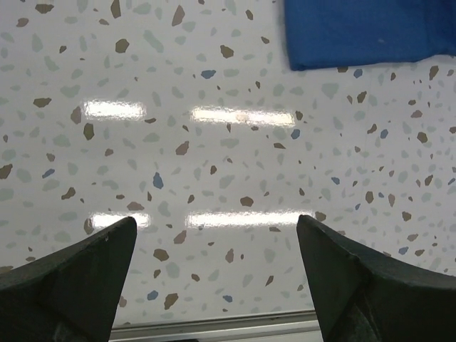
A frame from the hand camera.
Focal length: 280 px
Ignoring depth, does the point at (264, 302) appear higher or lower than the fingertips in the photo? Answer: lower
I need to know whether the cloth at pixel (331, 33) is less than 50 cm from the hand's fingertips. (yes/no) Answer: yes
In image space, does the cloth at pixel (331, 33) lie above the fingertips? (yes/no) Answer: yes
